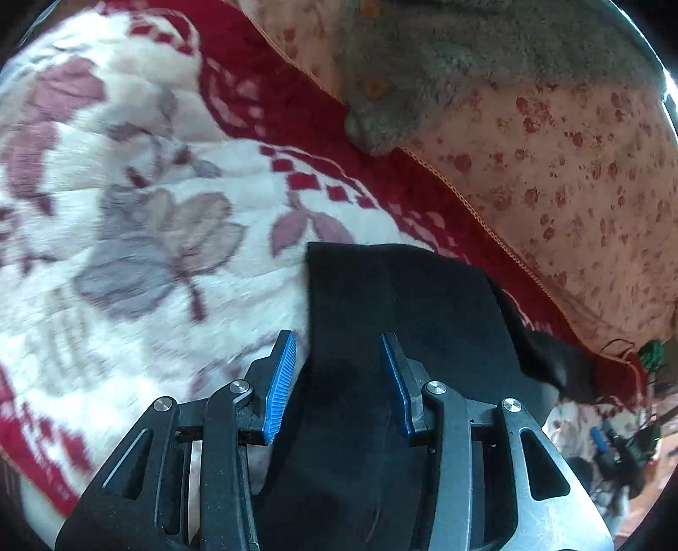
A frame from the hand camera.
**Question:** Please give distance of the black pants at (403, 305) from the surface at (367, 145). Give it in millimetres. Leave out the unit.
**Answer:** 180

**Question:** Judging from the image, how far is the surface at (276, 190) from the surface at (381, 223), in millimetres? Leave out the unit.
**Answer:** 94

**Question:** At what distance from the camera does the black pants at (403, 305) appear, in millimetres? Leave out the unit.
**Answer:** 175

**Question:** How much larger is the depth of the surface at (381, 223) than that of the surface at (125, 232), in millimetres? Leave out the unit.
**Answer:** 86

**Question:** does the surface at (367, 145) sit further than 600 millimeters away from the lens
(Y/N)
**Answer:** N.

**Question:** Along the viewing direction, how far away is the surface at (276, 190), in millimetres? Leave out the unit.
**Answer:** 198

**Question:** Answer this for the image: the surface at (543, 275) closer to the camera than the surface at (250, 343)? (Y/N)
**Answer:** N.

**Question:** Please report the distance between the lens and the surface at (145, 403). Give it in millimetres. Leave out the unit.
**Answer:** 98

